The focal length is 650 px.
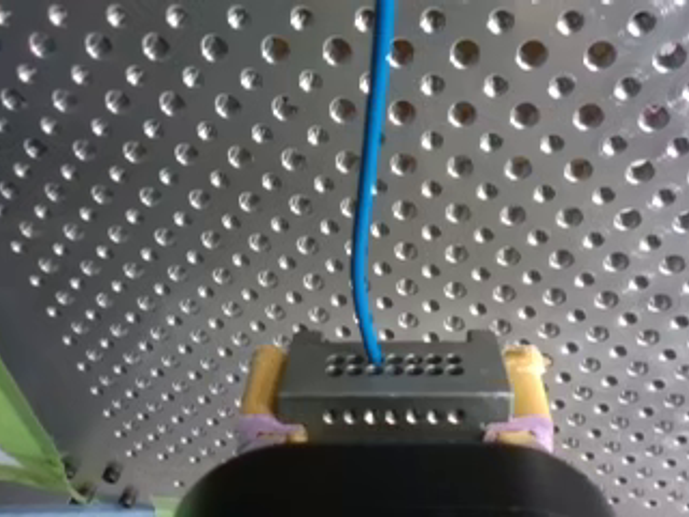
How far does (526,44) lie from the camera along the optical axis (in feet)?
0.641

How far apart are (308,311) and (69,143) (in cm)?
11.4

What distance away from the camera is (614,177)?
0.709 ft

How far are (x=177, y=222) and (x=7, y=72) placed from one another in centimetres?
7.7

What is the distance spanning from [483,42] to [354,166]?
6.3 centimetres

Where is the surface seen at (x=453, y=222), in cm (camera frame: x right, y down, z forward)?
(4.1, -1.3, 24.1)

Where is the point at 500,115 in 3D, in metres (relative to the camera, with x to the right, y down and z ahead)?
(0.051, -0.047, 0.210)

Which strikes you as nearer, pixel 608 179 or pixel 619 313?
pixel 608 179

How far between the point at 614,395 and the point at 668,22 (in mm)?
170

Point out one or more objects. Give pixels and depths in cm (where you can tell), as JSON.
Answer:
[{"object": "blue cable", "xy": [367, 194]}, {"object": "dark connector", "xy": [386, 393], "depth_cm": 10.6}]

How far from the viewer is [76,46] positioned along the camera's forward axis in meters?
0.223

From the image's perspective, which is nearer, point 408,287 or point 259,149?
point 259,149

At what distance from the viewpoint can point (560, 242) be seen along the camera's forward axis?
23.8 centimetres

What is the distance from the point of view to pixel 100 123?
24.6cm

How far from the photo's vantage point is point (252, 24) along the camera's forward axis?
206mm

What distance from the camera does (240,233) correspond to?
0.264 metres

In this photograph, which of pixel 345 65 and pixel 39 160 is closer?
pixel 345 65

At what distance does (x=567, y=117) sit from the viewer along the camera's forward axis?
0.206 m
